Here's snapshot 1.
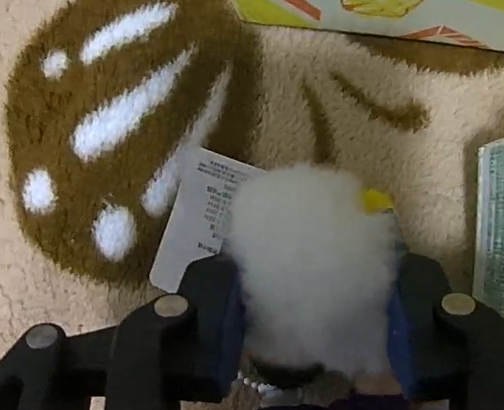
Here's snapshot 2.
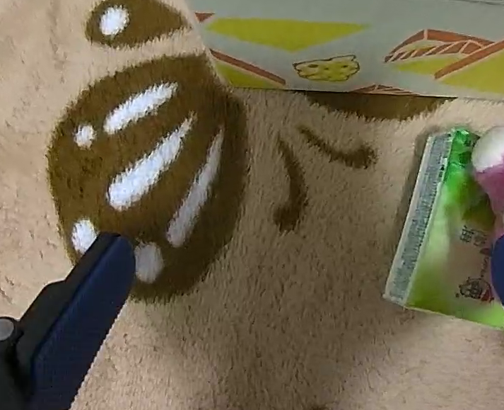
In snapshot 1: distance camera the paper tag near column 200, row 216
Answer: 0.15 meters
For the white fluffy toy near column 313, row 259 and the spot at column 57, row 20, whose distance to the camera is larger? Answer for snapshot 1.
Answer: the spot at column 57, row 20
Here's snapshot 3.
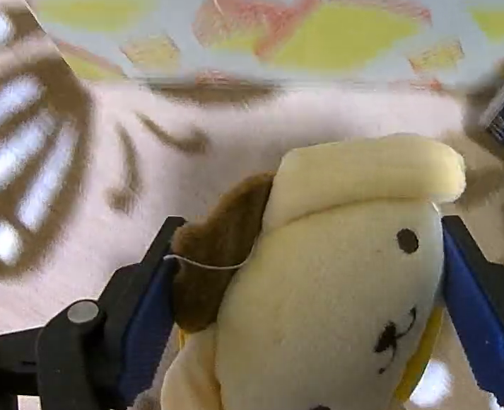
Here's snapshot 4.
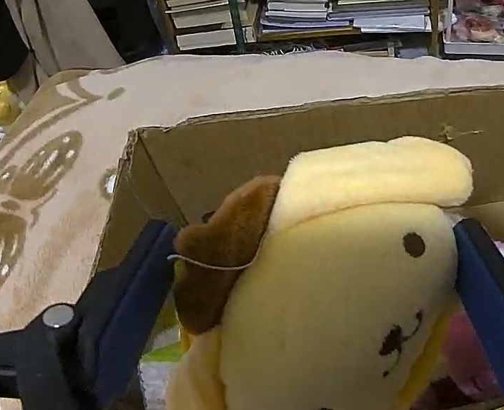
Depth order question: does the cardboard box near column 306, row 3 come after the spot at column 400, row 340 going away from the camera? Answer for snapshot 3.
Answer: yes
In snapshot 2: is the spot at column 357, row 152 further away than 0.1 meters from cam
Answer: yes
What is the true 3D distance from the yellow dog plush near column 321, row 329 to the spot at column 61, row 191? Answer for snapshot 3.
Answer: 0.16 meters
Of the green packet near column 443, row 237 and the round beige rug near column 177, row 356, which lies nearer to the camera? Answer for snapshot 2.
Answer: the green packet
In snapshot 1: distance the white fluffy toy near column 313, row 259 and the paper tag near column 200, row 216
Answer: 0.07 meters
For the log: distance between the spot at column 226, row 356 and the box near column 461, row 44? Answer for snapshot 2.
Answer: 0.16 meters
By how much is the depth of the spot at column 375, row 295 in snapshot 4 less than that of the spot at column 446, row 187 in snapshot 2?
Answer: 0.06 meters
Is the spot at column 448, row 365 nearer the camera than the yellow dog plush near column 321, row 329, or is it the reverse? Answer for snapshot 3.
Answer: the yellow dog plush near column 321, row 329
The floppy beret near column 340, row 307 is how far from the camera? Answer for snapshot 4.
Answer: 0.09 meters
